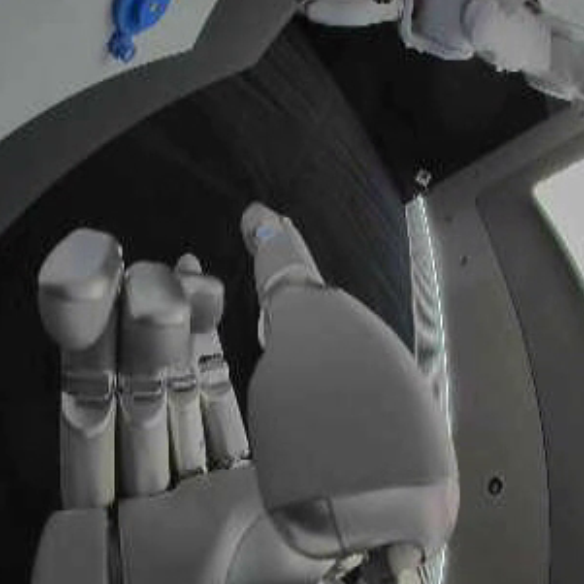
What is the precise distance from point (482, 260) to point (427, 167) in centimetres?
124.0

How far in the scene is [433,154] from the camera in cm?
247.9

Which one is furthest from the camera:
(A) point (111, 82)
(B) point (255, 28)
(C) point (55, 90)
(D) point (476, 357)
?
(D) point (476, 357)

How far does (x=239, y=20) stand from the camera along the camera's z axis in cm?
35.4

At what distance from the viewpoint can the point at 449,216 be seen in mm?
2224

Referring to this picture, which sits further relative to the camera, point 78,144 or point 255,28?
point 255,28

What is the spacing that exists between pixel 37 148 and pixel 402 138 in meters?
3.04

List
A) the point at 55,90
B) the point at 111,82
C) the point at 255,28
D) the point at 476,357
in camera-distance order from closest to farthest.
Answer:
the point at 55,90, the point at 111,82, the point at 255,28, the point at 476,357

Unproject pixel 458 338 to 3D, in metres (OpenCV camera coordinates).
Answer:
(1.132, 0.230, 1.582)

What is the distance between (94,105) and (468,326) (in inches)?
78.14

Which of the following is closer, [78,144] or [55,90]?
[55,90]

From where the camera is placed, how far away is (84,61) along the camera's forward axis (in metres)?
0.14

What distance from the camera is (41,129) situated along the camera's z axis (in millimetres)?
146

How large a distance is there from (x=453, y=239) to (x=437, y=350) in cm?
86.9

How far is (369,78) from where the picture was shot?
2357mm

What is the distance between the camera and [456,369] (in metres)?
1.49

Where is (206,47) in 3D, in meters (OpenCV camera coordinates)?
(-0.124, -0.321, 0.342)

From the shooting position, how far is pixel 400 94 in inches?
90.80

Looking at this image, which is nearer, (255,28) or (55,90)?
(55,90)

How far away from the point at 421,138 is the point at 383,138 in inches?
16.50

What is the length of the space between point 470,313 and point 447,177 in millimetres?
1496

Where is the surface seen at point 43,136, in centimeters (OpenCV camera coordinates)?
(-22.2, -12.3, 15.5)

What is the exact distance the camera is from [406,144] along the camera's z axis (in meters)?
2.57
